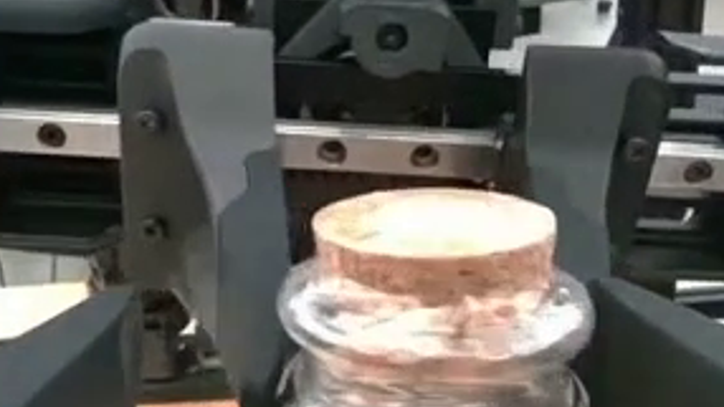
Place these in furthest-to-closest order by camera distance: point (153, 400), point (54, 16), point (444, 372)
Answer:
1. point (153, 400)
2. point (54, 16)
3. point (444, 372)

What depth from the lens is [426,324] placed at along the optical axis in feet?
0.301

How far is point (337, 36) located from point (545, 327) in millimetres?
99

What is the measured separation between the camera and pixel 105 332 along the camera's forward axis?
3.45 inches

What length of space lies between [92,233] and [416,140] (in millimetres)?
76

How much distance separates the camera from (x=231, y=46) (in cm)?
15.1

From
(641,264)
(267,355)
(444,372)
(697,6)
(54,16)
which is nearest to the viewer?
(444,372)

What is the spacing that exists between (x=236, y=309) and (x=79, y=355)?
0.130 feet

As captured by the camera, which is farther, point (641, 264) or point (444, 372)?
point (641, 264)

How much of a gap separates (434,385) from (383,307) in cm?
1.0

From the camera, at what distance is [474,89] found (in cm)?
17.9

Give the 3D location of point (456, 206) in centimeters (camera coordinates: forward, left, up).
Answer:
(11.0, -1.2, 0.0)

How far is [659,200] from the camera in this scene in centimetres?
20.0

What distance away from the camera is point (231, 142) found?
0.144 m

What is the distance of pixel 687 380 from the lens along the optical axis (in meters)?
0.085

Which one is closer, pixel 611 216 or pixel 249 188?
pixel 249 188

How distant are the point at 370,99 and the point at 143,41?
2.05 inches

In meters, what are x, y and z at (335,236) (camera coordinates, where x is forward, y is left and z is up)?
(0.098, 0.003, -0.004)

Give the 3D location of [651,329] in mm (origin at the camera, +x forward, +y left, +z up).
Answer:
(92, -31, -14)

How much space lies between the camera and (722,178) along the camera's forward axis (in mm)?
188

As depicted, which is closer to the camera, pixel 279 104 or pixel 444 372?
pixel 444 372

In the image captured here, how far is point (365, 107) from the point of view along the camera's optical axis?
0.179 meters
